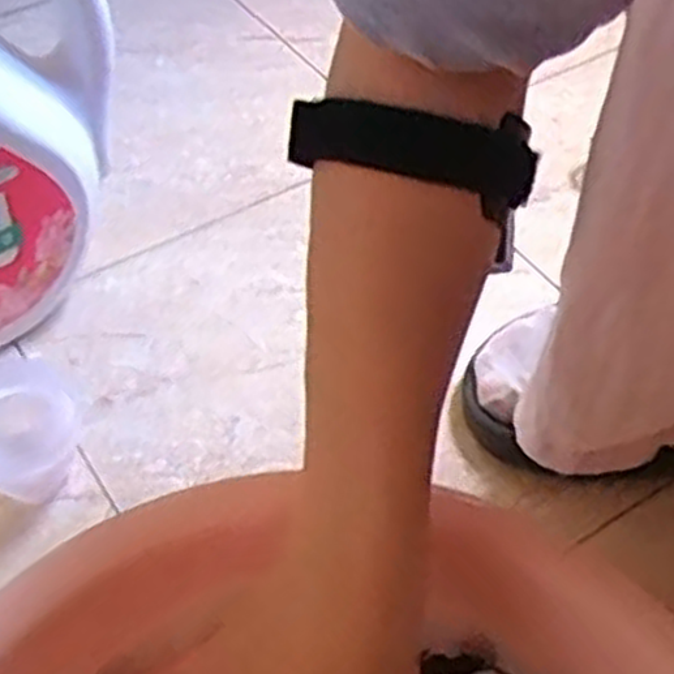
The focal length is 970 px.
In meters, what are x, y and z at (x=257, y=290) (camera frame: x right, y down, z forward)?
(-0.050, -0.029, 0.598)

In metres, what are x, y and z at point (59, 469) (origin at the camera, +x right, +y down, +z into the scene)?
(-0.145, 0.069, 0.499)

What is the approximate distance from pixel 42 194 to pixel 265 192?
18.7cm

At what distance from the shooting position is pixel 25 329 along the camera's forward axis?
22.15 inches

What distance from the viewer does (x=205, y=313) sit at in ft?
1.923

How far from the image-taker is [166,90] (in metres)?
0.728

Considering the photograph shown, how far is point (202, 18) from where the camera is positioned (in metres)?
0.798

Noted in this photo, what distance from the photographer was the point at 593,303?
36.9cm

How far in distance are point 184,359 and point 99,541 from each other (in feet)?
0.678

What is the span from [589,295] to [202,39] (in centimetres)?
51.0

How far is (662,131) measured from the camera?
0.304m

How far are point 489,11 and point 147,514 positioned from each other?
0.732 feet

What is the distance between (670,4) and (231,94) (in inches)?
19.54

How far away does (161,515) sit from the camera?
1.237ft

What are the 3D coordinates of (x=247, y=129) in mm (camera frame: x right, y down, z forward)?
(-65, -147, 688)

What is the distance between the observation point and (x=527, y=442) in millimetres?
459

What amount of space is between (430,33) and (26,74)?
0.855 ft

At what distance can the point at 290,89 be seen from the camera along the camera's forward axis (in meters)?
0.719
